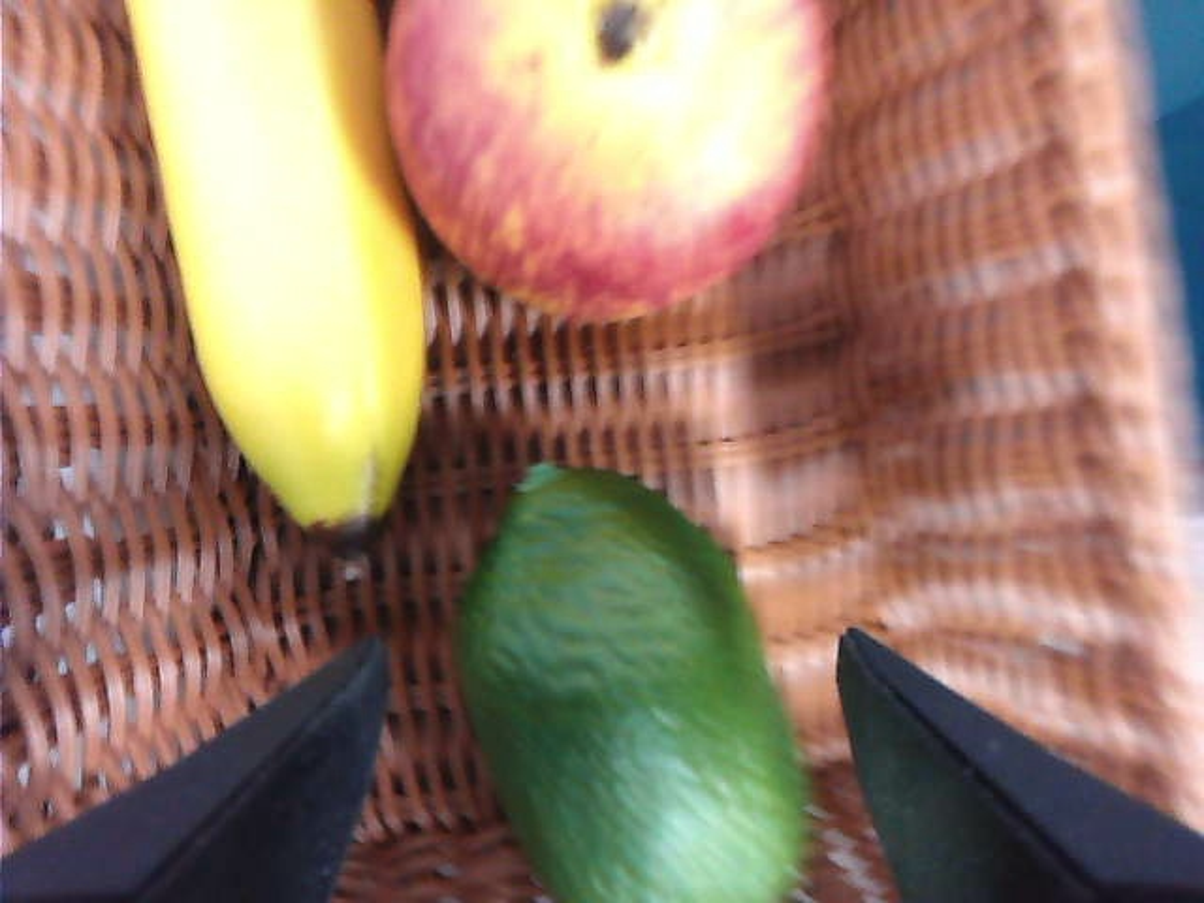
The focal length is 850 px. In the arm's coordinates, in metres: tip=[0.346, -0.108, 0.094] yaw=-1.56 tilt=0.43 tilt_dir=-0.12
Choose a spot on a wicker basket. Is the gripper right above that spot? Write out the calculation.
Wicker basket: pixel (941, 433)
Going straight down, the gripper lands at: (619, 648)
Gap right in the picture: about 0.065 m
Gap up in the picture: about 0.036 m
Picture right, in the arm's axes = (cos(yaw), sin(yaw)) = (cos(-1.56), sin(-1.56)) = (0.011, -1.000)
Picture up, in the arm's axes = (-sin(yaw), cos(yaw)) = (1.000, 0.011)
Move = gap right * picture right + gap up * picture up = 0.065 * (0.011, -1.000) + 0.036 * (1.000, 0.011) = (0.037, -0.065) m
Target = tip + move = (0.346, -0.108) + (0.037, -0.065) = (0.383, -0.173) m
Distance to move = sqrt(0.037^2 + (-0.065)^2) = 0.075 m
Lined up (within 0.02 m)? 0.075 >= 0.02, so no
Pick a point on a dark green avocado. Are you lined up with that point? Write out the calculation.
Dark green avocado: pixel (629, 704)
Going straight down, the gripper lands at: (619, 648)
Gap right in the picture: about 0.002 m
Gap up in the picture: about -0.008 m
Picture right, in the arm's axes = (cos(yaw), sin(yaw)) = (cos(-1.56), sin(-1.56)) = (0.011, -1.000)
Picture up, in the arm's axes = (-sin(yaw), cos(yaw)) = (1.000, 0.011)
Move = gap right * picture right + gap up * picture up = 0.002 * (0.011, -1.000) + (-0.008) * (1.000, 0.011) = (-0.008, -0.002) m
Target = tip + move = (0.346, -0.108) + (-0.008, -0.002) = (0.338, -0.110) m
Distance to move = sqrt((-0.008)^2 + (-0.002)^2) = 0.008 m
Lined up (within 0.02 m)? 0.008 < 0.02, so yes
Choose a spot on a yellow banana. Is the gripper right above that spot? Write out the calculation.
Yellow banana: pixel (281, 245)
Going straight down, the gripper lands at: (619, 648)
Gap right in the picture: about -0.053 m
Gap up in the picture: about 0.065 m
Picture right, in the arm's axes = (cos(yaw), sin(yaw)) = (cos(-1.56), sin(-1.56)) = (0.011, -1.000)
Picture up, in the arm's axes = (-sin(yaw), cos(yaw)) = (1.000, 0.011)
Move = gap right * picture right + gap up * picture up = -0.053 * (0.011, -1.000) + 0.065 * (1.000, 0.011) = (0.064, 0.054) m
Target = tip + move = (0.346, -0.108) + (0.064, 0.054) = (0.410, -0.054) m
Distance to move = sqrt(0.064^2 + 0.054^2) = 0.084 m
Lined up (within 0.02 m)? 0.084 >= 0.02, so no
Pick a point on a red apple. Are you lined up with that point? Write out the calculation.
Red apple: pixel (602, 142)
Going straight down, the gripper lands at: (619, 648)
Gap right in the picture: about -0.002 m
Gap up in the picture: about 0.072 m
Picture right, in the arm's axes = (cos(yaw), sin(yaw)) = (cos(-1.56), sin(-1.56)) = (0.011, -1.000)
Picture up, in the arm's axes = (-sin(yaw), cos(yaw)) = (1.000, 0.011)
Move = gap right * picture right + gap up * picture up = -0.002 * (0.011, -1.000) + 0.072 * (1.000, 0.011) = (0.072, 0.003) m
Target = tip + move = (0.346, -0.108) + (0.072, 0.003) = (0.418, -0.105) m
Distance to move = sqrt(0.072^2 + 0.003^2) = 0.072 m
Lined up (within 0.02 m)? 0.072 >= 0.02, so no
